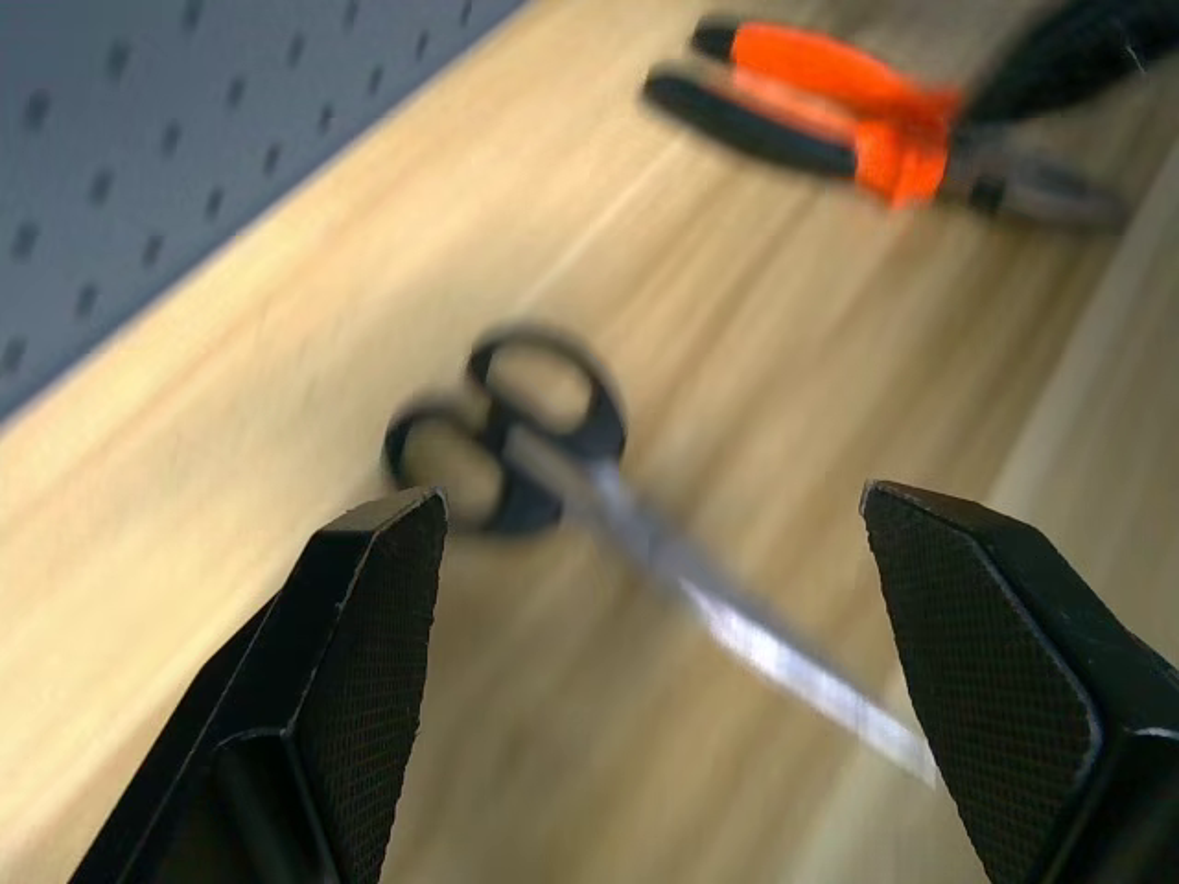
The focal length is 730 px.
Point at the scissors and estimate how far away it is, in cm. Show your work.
Position in the image: (793, 96)
Edges: (708, 68), (1127, 211)
Apparent size = √((1127 − 708)² + (211 − 68)²) = 443 px
Actual size ≈ 15.1 cm
Depth = focal length × actual size / apparent size = 730 × 15.1 / 443 = 24.9 cm
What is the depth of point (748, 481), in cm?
19.2
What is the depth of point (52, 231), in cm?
20.4
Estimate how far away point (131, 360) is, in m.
0.226
